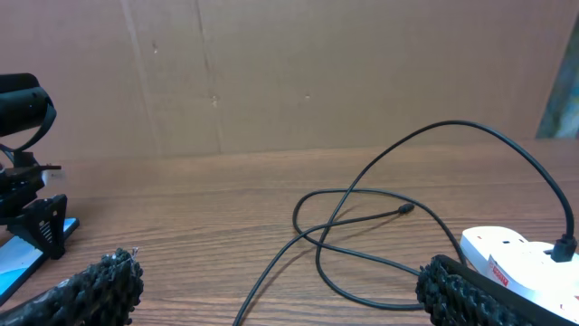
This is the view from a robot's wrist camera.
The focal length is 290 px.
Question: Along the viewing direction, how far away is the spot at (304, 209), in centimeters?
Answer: ~43 centimeters.

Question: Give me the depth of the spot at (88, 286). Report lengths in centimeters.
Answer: ~7 centimeters.

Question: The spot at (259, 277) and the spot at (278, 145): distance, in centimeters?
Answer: ~34 centimeters.

